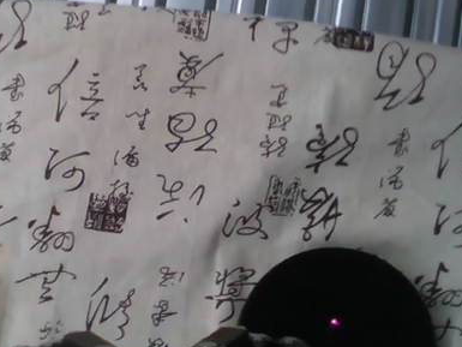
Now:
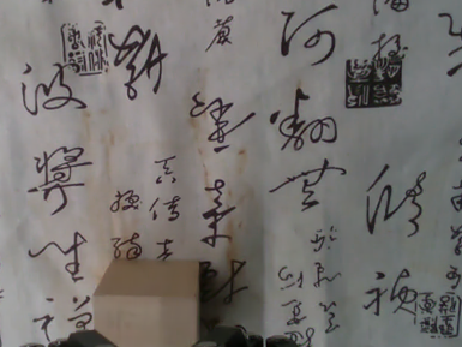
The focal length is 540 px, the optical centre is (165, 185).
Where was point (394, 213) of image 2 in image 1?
[108, 318]
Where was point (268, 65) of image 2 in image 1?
[34, 183]
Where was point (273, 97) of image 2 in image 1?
[33, 208]
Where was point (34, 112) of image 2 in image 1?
out of view
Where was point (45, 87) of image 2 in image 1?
out of view
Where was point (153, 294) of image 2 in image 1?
out of view
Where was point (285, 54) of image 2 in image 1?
[47, 178]
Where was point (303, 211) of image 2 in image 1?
[39, 304]
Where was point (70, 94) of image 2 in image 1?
out of view
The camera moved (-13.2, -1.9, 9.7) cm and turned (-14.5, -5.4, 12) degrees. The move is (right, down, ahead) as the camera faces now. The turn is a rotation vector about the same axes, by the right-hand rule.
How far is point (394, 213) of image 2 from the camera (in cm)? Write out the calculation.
Match in image 1: (108, 318)
Lens distortion: small
With the camera's turn undone = (108, 318) rotated by (14.5, 5.4, -12) degrees = (174, 183)
Disparity in x = 174 - 394 = -220 px
Pixels from centre = 174 - 165 = 9 px
Depth = (focal length * move right - pixels from centre * move ahead) / disparity = (540 * (-13.2) - 9 * 9.7) / (-220) = (-7128 - 87.3) / (-220) = -7215.3 / (-220) = 32.8 cm
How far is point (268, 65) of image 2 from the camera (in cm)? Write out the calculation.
Match in image 1: (34, 183)
Lens distortion: small
With the camera's turn undone = (34, 183) rotated by (14.5, 5.4, -12) degrees = (72, 68)
Disparity in x = 72 - 268 = -196 px
Pixels from centre = 72 - 165 = -93 px
Depth = (focal length * move right - pixels from centre * move ahead) / disparity = (540 * (-13.2) - (-93) * 9.7) / (-196) = (-7128 - (-902.1)) / (-196) = -6225.9 / (-196) = 31.8 cm
